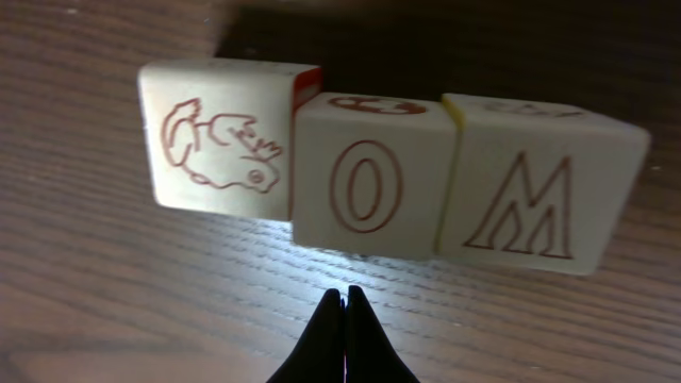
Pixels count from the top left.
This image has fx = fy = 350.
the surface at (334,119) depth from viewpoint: 6.2 centimeters
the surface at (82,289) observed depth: 13.1 centimeters
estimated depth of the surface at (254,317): 12.4 centimeters
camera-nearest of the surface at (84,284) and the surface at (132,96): the surface at (132,96)
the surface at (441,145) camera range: 6.0 centimeters
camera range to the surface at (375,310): 11.6 centimeters
